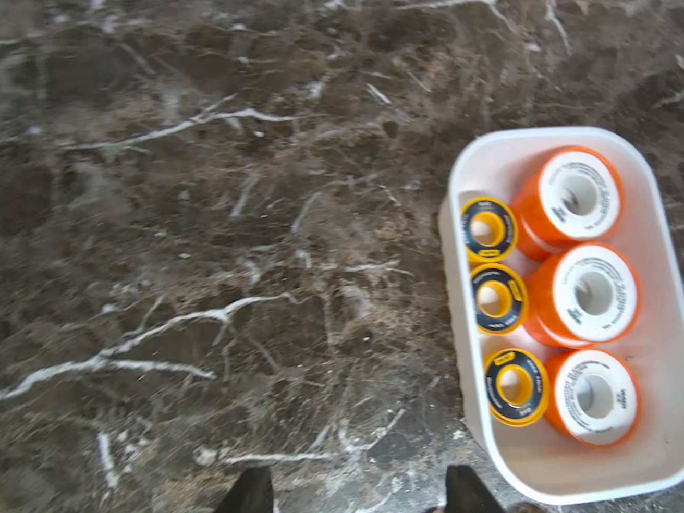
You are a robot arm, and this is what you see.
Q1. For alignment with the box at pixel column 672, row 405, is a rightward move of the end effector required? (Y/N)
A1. Y.

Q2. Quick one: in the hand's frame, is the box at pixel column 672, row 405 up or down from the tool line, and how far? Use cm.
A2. 10.2 cm down.

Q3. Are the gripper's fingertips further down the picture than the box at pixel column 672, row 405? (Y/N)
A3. Y.

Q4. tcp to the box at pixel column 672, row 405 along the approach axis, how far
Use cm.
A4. 12.9 cm.

